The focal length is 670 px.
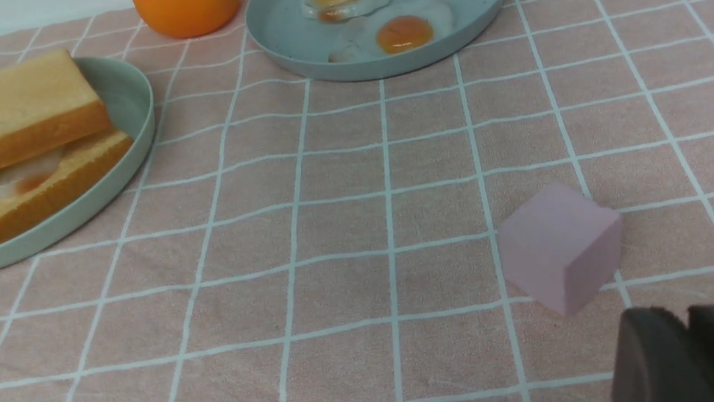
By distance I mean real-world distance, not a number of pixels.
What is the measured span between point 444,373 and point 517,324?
36mm

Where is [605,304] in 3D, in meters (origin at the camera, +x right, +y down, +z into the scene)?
(0.100, 0.042, 0.264)

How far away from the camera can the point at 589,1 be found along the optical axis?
1.372 feet

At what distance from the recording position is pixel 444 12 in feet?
1.42

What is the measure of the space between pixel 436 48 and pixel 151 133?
179mm

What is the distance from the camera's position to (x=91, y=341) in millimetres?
321

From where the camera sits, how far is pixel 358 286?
30.1 cm

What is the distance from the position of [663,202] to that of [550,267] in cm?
8.3

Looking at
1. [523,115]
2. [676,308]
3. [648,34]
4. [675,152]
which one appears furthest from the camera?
[648,34]

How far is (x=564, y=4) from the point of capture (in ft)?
1.39

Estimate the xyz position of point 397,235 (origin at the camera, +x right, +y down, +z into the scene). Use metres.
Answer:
(0.020, 0.016, 0.319)

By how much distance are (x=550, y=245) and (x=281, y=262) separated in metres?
0.13

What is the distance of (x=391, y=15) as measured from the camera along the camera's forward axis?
45.2 centimetres

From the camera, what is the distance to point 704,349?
3.70 inches

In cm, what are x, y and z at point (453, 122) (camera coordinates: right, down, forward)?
(5.3, -4.4, 36.8)

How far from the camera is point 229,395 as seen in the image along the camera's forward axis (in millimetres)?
281

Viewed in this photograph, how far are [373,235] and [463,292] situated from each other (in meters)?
0.06

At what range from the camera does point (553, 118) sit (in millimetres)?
350

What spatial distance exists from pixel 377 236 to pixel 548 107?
4.79 inches

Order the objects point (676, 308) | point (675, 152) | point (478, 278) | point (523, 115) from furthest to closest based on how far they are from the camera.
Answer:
1. point (523, 115)
2. point (675, 152)
3. point (478, 278)
4. point (676, 308)

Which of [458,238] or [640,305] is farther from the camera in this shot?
[458,238]

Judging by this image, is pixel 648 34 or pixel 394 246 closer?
pixel 394 246
